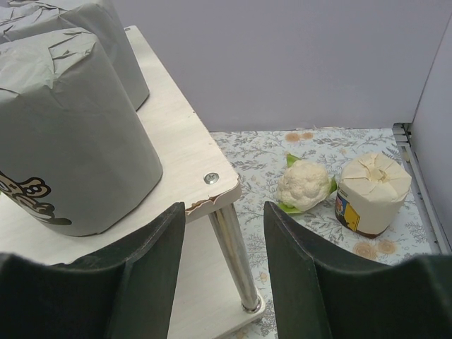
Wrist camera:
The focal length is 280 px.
Query: How much left-right adjustment before the fingers are lined up with the cauliflower in m?
Result: Looks like 0.154 m to the right.
Query: Find: distance between gripper tips and the printed label at pixel column 347, row 215. Give it in m.
Result: 0.440 m in a straight line.
Query: Determine the axial distance between the fingertips and the cauliflower. Give it in m.
Result: Roughly 0.248 m.
Query: Tell me how far the end effector's fingertips are from the metal leg. Give it in m.
Result: 0.091 m, roughly.
